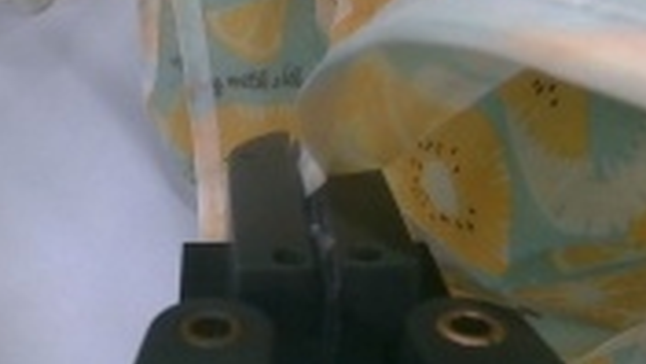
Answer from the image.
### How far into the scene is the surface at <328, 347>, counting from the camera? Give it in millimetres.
86 millimeters

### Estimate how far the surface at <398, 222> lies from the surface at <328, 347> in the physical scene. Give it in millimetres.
17 millimeters

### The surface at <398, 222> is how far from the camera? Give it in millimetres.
93 millimeters

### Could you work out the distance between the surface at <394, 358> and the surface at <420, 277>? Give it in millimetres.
9 millimeters

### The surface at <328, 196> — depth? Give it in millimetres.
98 millimeters

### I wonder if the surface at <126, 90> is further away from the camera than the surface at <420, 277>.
Yes

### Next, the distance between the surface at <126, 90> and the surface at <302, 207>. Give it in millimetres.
214 millimeters

